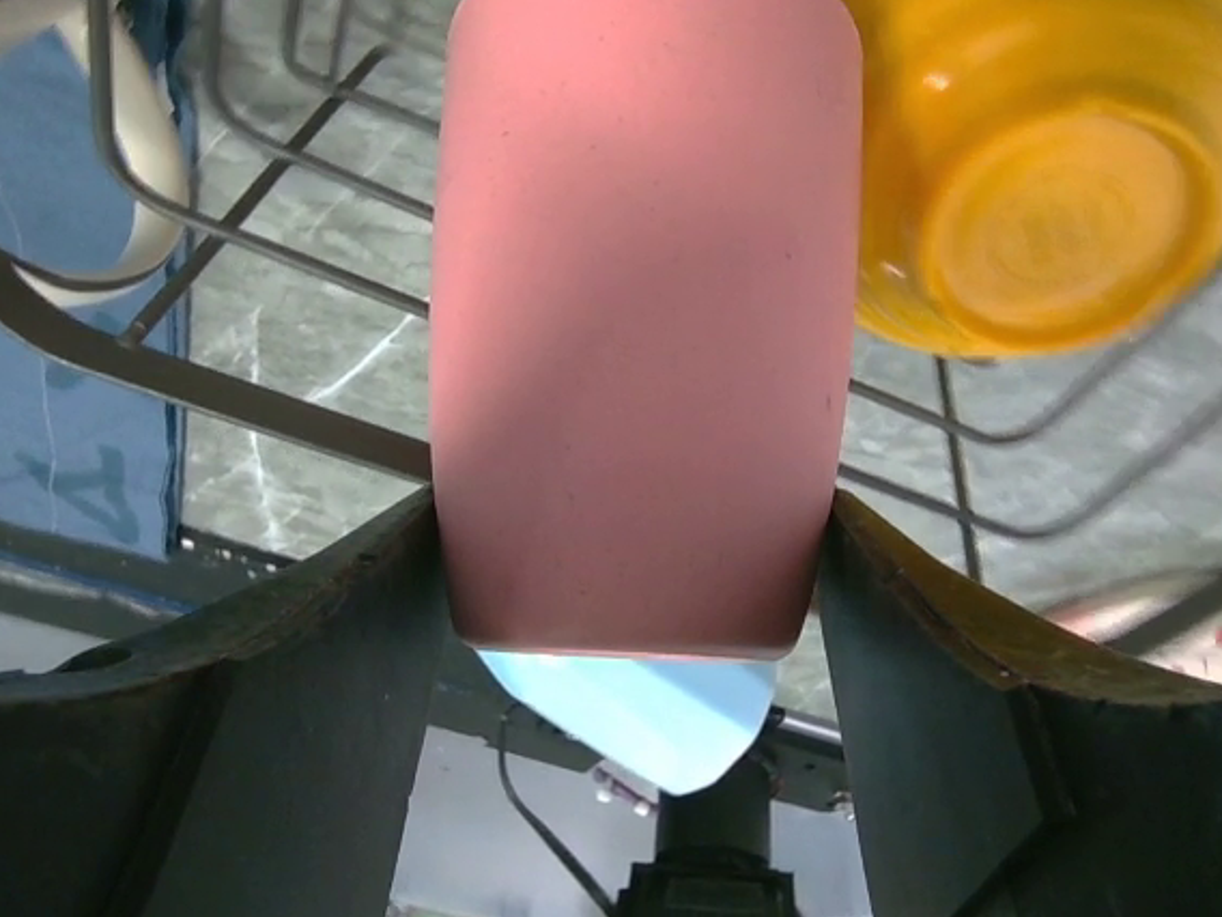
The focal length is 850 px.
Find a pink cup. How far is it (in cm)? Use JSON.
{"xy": [644, 233], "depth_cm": 11.1}
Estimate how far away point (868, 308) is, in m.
0.197
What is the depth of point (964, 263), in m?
0.171
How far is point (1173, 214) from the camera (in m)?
0.162
